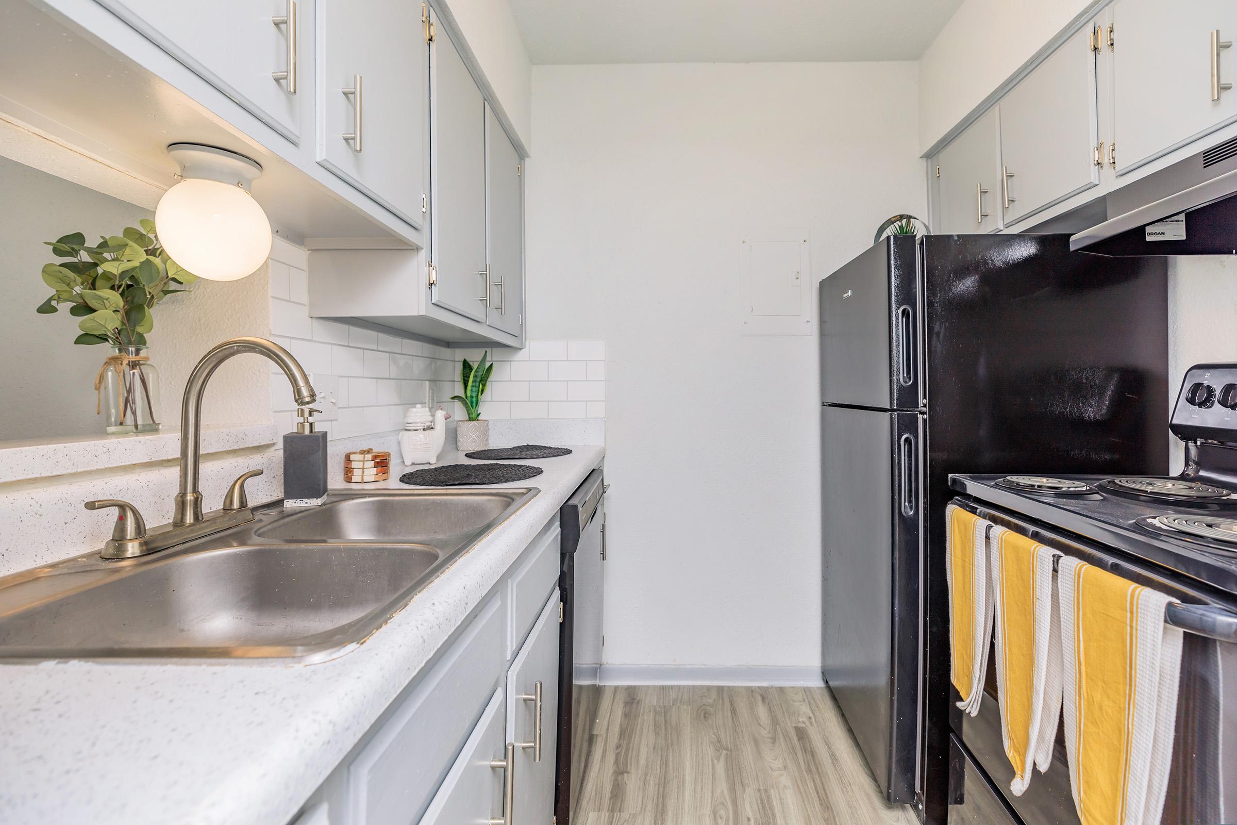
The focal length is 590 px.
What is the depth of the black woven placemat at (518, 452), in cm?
212.9
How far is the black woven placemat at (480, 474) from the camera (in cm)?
159.0
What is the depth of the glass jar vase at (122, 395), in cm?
103.1
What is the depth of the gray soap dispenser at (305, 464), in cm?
117.0
